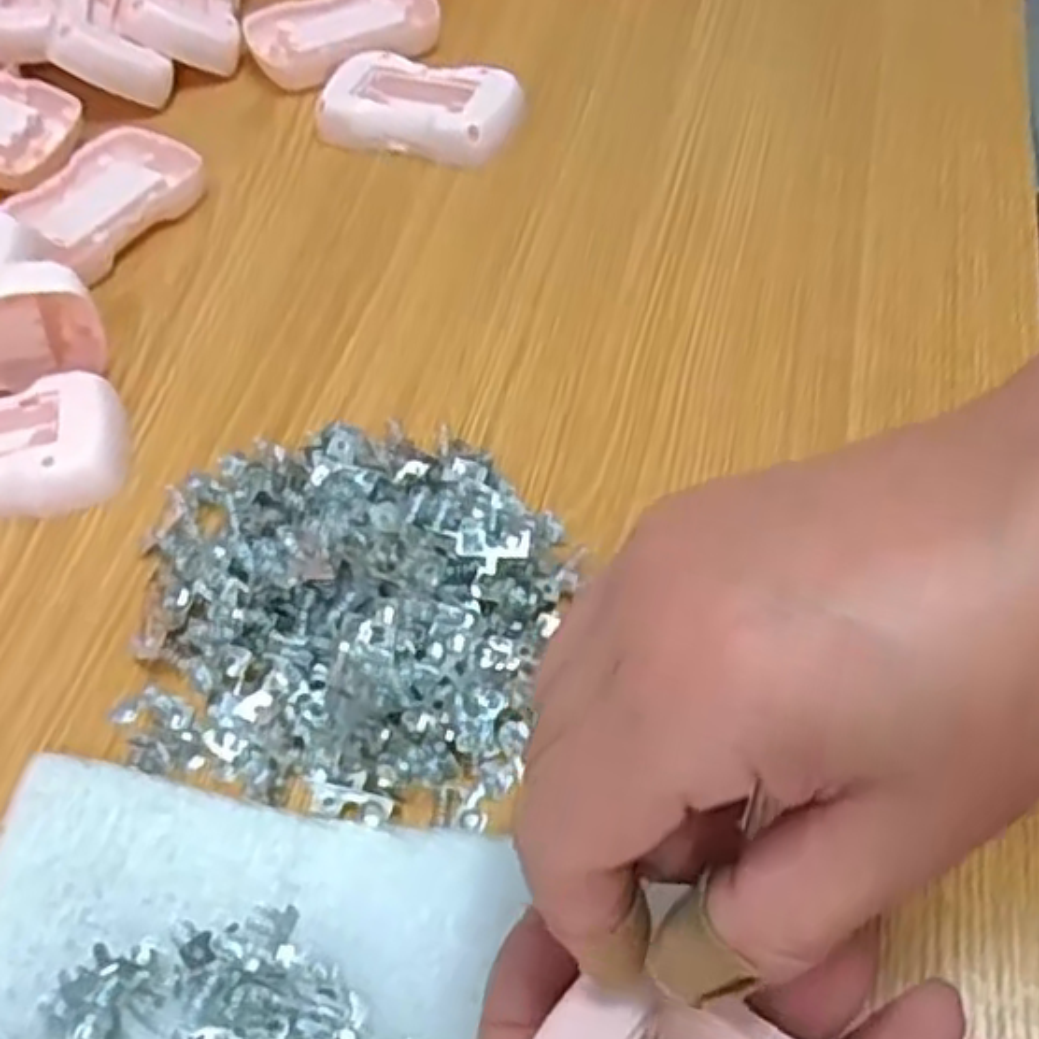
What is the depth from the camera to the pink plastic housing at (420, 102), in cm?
49.0
